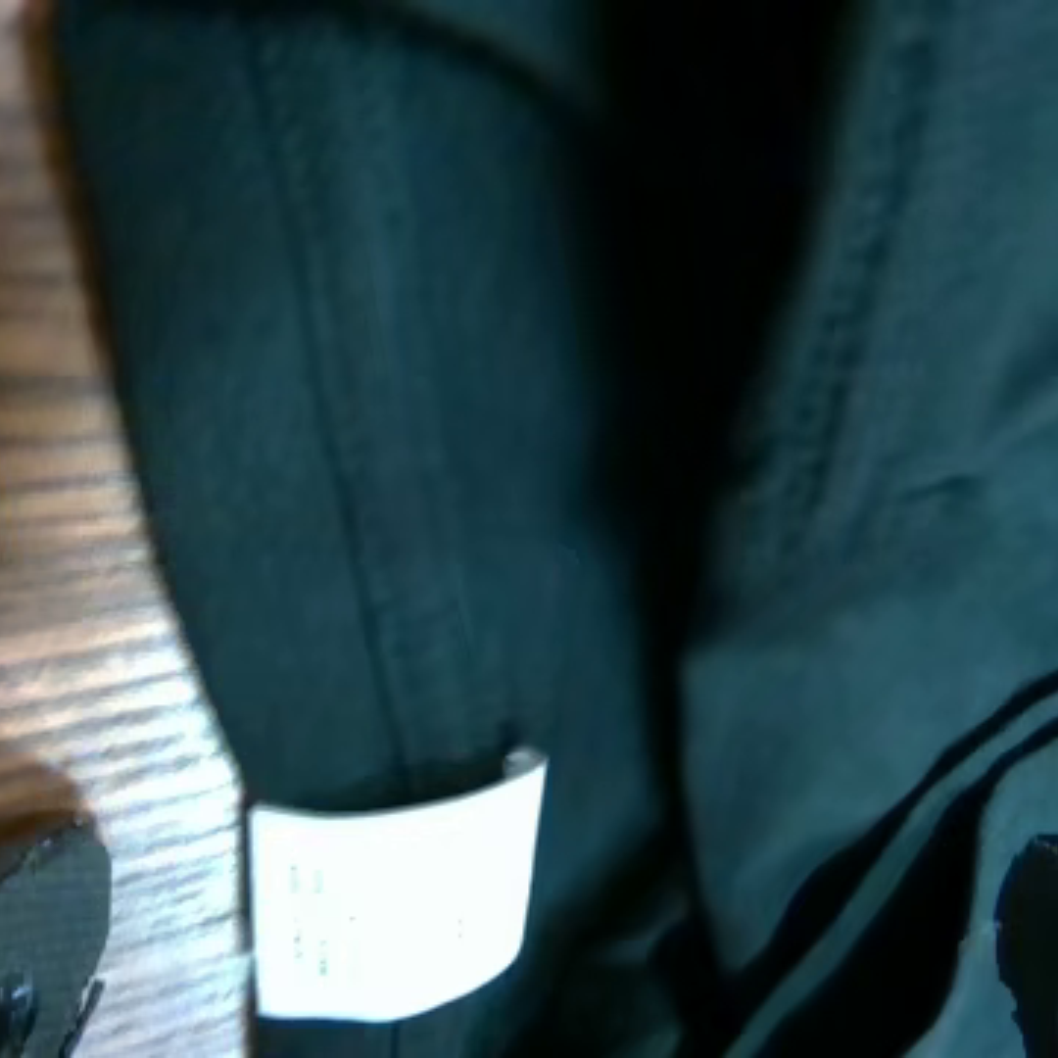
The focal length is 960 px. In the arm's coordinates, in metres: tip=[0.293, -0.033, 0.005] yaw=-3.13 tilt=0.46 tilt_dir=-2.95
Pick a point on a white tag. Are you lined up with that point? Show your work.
White tag: pixel (392, 891)
Going straight down, the gripper lands at: (494, 795)
Error right in the image ≈ -0.012 m
Error up in the image ≈ -0.010 m
Image right, in the arm's axes = (cos(yaw), sin(yaw)) = (cos(-3.13), sin(-3.13)) = (-1.000, -0.012)
Image up, in the arm's axes = (-sin(yaw), cos(yaw)) = (0.012, -1.000)
Move = error right × image right + error up × image up = -0.012 × (-1.000, -0.012) + (-0.010) × (0.012, -1.000) = (0.012, 0.010) m
New position = tip + move = (0.293, -0.033) + (0.012, 0.010) = (0.305, -0.023) m
Distance to move = √(0.012² + 0.010²) = 0.016 m
Lined up (within 0.02 m)? 0.016 < 0.02, so yes
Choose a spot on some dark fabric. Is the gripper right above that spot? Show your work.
Dark fabric: pixel (803, 398)
Going straight down, the gripper lands at: (494, 795)
Error right in the image ≈ 0.031 m
Error up in the image ≈ 0.044 m
Image right, in the arm's axes = (cos(yaw), sin(yaw)) = (cos(-3.13), sin(-3.13)) = (-1.000, -0.012)
Image up, in the arm's axes = (-sin(yaw), cos(yaw)) = (0.012, -1.000)
Move = error right × image right + error up × image up = 0.031 × (-1.000, -0.012) + 0.044 × (0.012, -1.000) = (-0.030, -0.044) m
New position = tip + move = (0.293, -0.033) + (-0.030, -0.044) = (0.263, -0.077) m
Distance to move = √((-0.030)² + (-0.044)²) = 0.053 m
Lined up (within 0.02 m)? 0.053 ≥ 0.02, so no
